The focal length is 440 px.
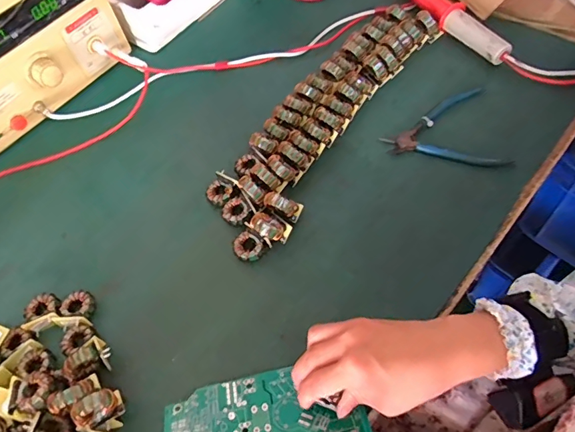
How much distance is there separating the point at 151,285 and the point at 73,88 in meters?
0.338

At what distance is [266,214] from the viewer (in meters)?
0.491

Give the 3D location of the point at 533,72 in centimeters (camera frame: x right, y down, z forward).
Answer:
(31.5, -18.3, 57.4)

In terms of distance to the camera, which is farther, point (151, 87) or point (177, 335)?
point (151, 87)

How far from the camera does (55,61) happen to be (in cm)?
59.6

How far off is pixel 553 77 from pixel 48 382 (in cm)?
66.8

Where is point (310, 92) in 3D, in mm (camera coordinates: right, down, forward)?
(30, -160, 575)

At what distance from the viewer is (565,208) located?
2.107 feet

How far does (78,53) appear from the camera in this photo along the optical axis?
0.618 m

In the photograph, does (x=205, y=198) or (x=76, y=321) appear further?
(x=205, y=198)

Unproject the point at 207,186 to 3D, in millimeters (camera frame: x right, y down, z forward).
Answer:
(-99, -36, 541)

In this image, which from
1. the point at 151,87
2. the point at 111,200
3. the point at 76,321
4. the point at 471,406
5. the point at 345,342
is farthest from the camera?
the point at 151,87

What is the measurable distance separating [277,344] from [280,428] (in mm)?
79

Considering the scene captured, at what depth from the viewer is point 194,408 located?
405 millimetres

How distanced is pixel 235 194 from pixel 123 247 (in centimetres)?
14.6

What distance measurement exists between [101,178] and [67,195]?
0.046 m

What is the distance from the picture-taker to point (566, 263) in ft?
2.298

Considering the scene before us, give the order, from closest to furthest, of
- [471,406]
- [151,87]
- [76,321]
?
[76,321] < [471,406] < [151,87]

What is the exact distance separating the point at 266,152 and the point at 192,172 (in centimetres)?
9.8

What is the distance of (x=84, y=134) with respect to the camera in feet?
1.953

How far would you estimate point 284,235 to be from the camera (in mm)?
490

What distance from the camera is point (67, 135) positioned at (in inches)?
23.52

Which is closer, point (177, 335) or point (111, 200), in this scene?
point (177, 335)
